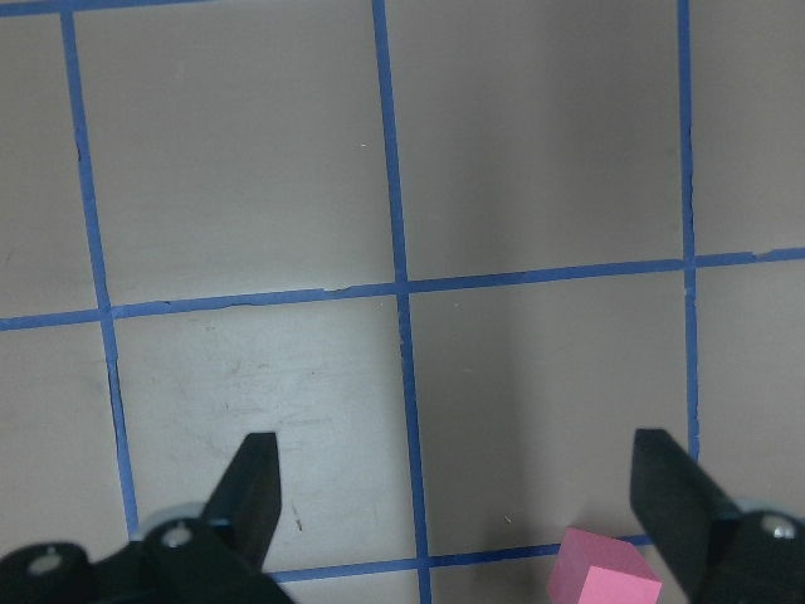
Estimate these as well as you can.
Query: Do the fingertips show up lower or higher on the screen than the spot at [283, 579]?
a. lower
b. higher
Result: b
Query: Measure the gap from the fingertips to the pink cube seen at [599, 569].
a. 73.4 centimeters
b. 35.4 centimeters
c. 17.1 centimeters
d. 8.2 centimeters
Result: b
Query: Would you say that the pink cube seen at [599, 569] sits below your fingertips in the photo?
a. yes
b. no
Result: a
